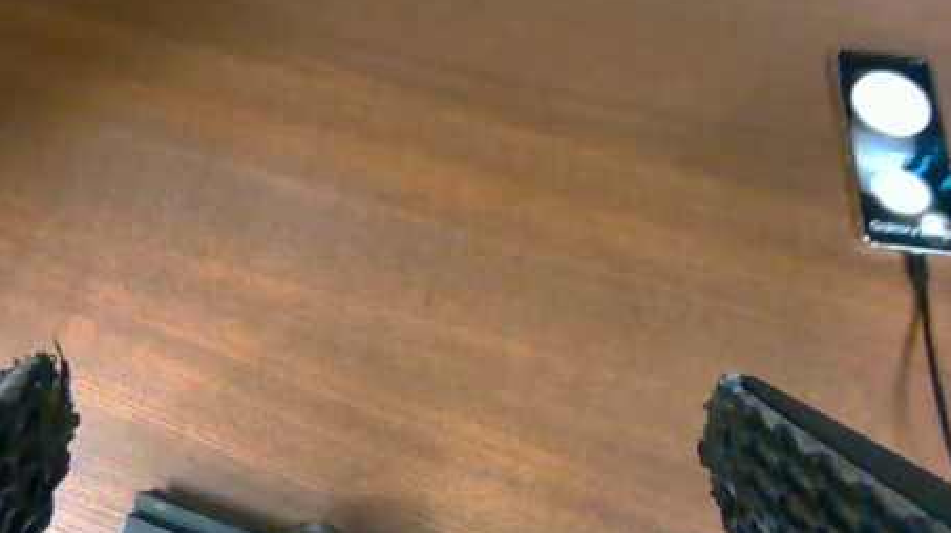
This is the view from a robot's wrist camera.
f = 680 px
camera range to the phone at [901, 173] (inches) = 19.4
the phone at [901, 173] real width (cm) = 7.5
